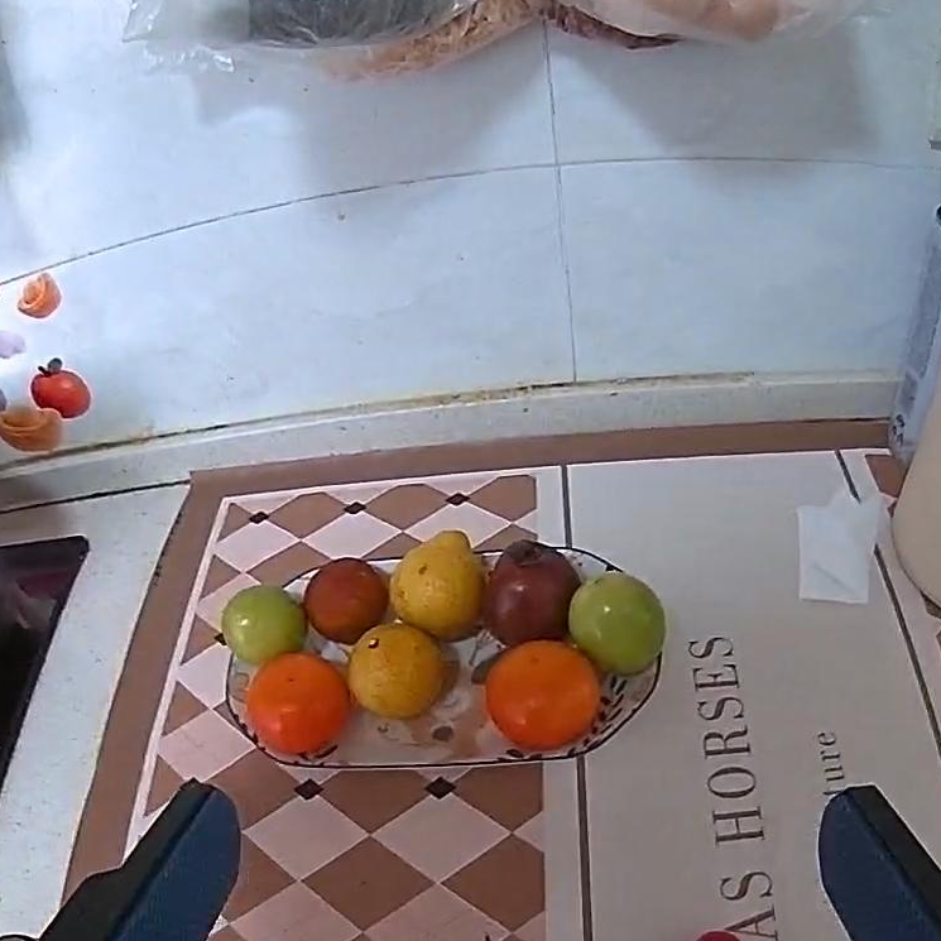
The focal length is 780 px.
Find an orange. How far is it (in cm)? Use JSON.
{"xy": [542, 691], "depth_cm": 42.3}
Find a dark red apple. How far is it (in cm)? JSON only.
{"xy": [528, 594], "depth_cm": 45.7}
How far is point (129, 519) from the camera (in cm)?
63.7
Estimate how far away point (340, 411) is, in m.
0.62
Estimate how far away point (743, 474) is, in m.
0.59
